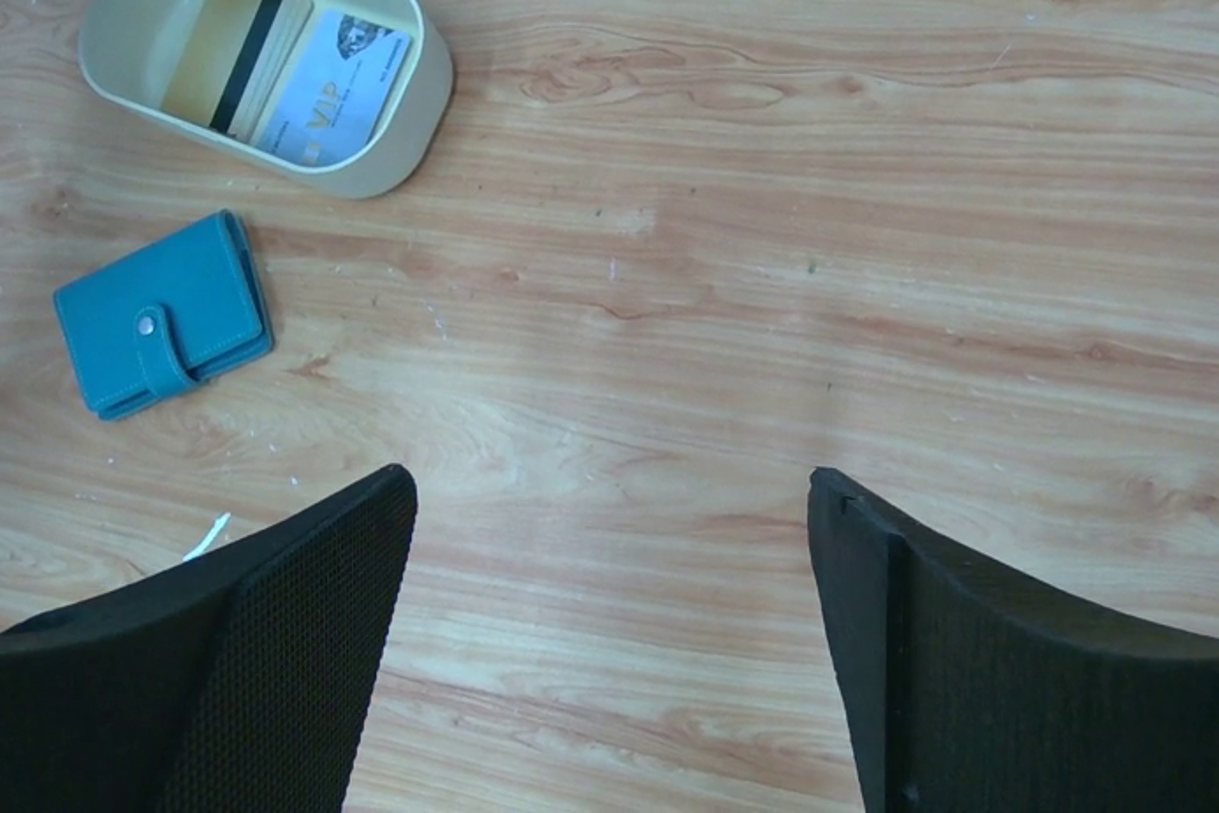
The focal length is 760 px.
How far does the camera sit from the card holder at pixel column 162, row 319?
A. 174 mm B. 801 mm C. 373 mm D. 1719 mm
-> C. 373 mm
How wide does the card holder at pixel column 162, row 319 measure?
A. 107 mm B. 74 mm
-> A. 107 mm
